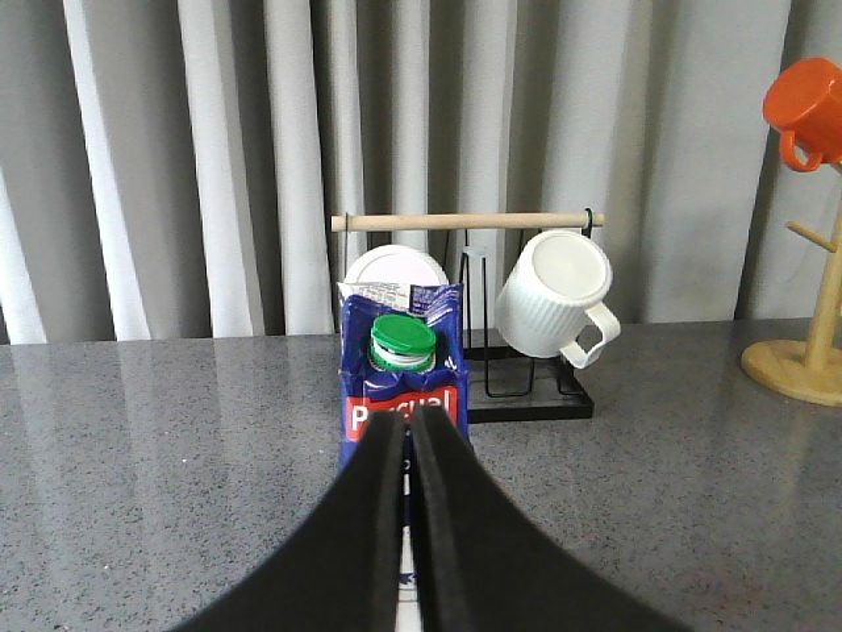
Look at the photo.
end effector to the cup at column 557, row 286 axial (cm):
39.3
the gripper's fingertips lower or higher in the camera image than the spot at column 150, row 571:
higher
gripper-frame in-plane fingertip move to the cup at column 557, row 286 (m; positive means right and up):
(0.116, -0.109)
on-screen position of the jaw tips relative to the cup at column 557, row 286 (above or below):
below
